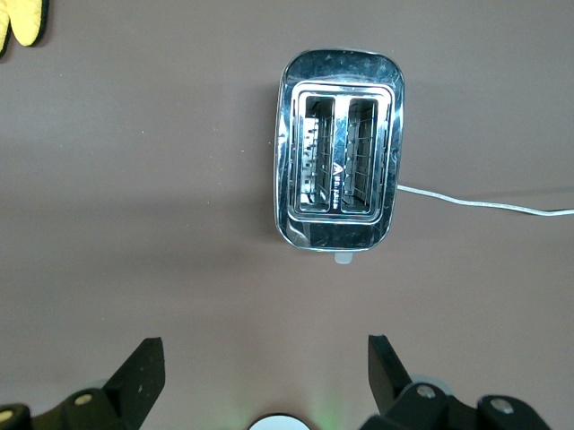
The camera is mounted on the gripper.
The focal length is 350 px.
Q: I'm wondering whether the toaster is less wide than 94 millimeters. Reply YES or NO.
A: NO
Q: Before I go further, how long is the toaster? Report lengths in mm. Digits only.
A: 244
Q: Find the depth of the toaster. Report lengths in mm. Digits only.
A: 423
